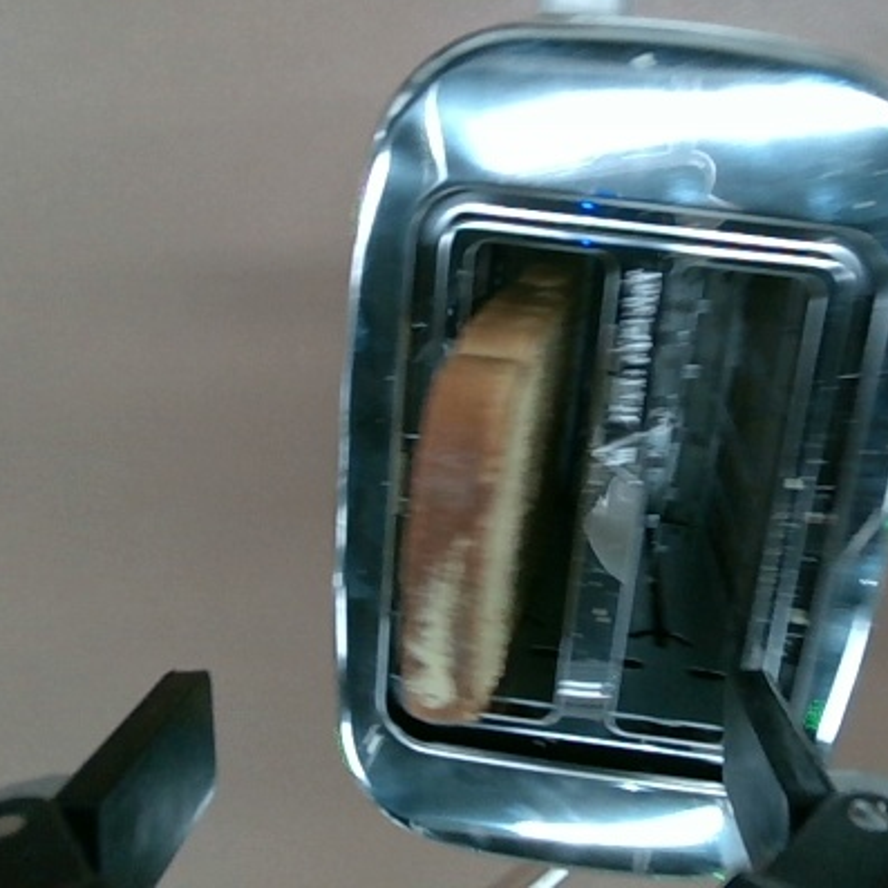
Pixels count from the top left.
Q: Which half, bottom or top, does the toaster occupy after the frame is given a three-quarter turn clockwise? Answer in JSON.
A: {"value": "top"}
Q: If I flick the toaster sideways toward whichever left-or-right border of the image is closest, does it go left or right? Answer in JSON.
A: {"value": "right"}
